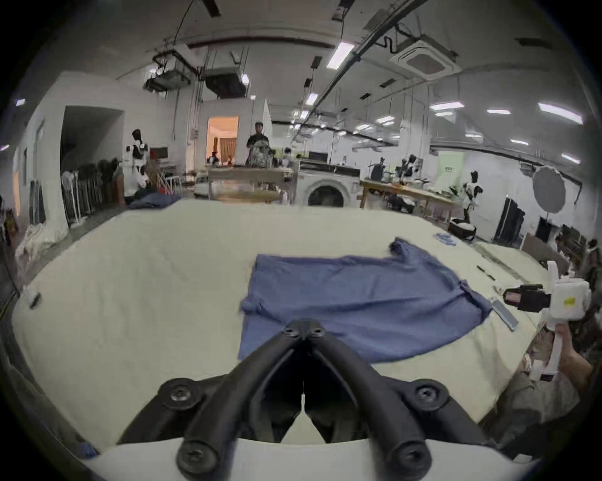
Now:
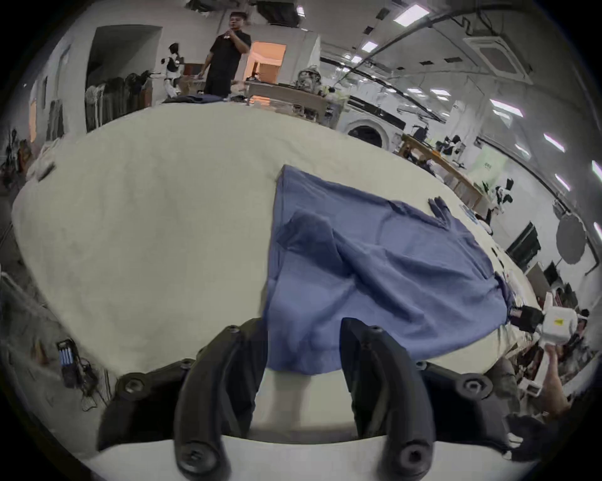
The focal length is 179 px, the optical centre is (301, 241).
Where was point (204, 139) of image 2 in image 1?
[159, 277]
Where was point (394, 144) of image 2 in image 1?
[354, 194]
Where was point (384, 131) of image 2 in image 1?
[342, 185]
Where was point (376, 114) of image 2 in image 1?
[330, 171]
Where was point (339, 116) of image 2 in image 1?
[296, 184]
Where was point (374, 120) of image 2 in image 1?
[330, 178]
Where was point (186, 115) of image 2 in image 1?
[144, 234]
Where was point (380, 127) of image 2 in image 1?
[337, 182]
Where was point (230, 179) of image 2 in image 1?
[185, 335]
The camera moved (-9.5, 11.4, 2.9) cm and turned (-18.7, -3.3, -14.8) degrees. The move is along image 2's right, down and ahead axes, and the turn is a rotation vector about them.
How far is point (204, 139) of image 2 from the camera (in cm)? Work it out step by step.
Match in image 1: (159, 277)
Lens distortion: too large to triangulate
Depth by eye ≈ 31.5 cm
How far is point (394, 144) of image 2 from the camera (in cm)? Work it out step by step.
Match in image 1: (354, 194)
Lens distortion: too large to triangulate
Depth by eye ≈ 137.4 cm
